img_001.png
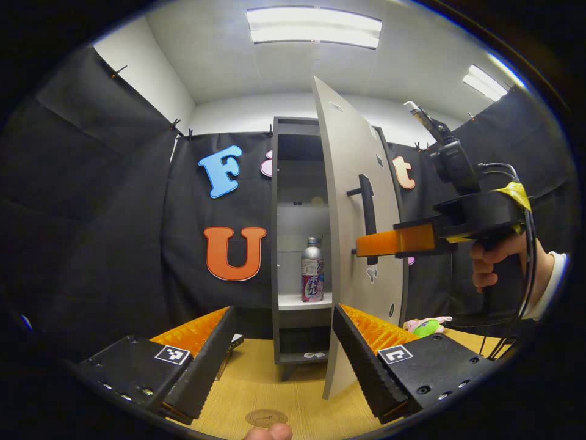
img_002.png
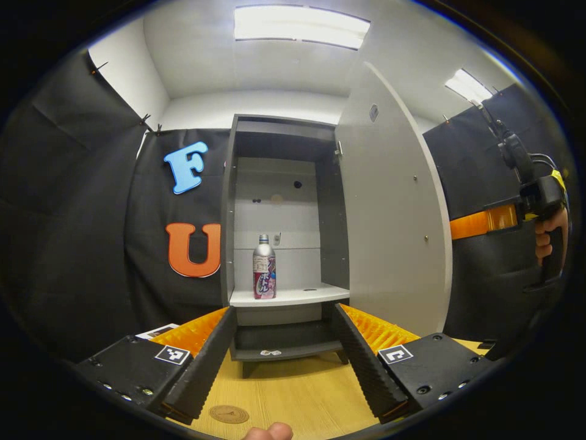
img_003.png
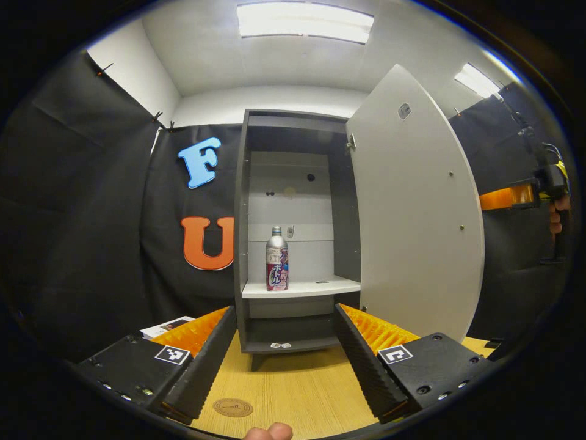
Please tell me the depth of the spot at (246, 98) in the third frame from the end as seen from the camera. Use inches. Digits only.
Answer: 70.9
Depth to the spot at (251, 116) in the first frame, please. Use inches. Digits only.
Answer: 67.7
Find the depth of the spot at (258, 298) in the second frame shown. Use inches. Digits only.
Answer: 18.6
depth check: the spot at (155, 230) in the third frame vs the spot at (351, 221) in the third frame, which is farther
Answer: spot at (155, 230) in the third frame
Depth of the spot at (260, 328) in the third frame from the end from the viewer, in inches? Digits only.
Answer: 30.3
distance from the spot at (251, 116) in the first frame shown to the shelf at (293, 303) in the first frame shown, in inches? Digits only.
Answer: 77.3
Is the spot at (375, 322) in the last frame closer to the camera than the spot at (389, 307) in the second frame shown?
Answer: Yes
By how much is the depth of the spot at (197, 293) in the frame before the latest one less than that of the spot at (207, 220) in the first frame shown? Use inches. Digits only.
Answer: 6.3
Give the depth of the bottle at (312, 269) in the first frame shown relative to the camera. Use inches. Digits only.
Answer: 19.1
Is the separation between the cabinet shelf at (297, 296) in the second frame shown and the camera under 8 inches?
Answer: No
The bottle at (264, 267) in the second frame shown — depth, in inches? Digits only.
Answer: 19.0
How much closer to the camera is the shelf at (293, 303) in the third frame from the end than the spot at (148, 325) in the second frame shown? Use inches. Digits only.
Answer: 7.4
